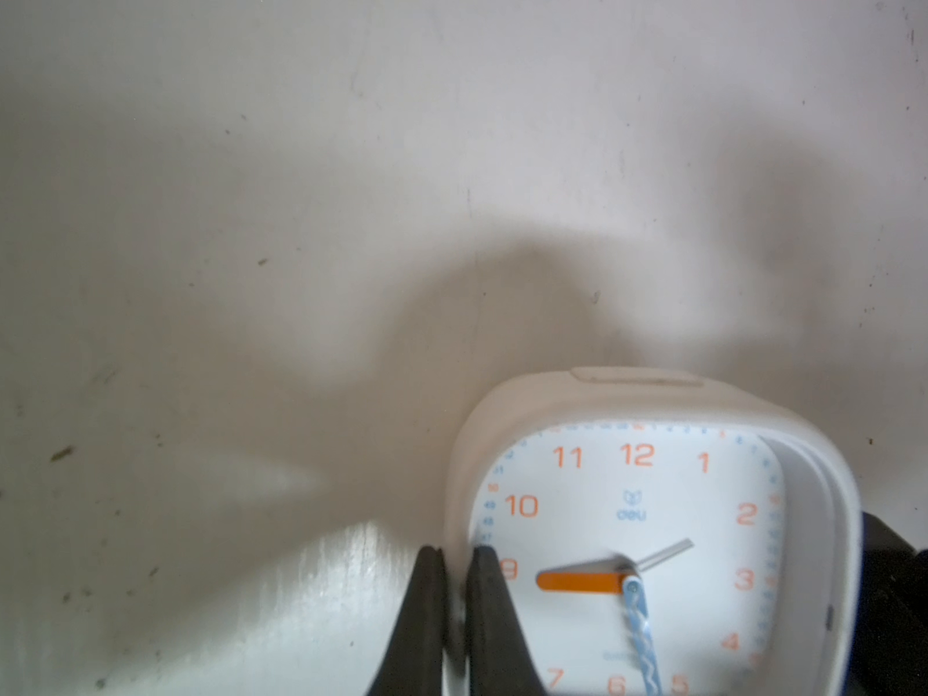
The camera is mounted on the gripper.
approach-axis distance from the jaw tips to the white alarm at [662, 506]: 17 mm.
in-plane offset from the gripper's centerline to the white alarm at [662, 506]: 58 mm right; 0 mm up.
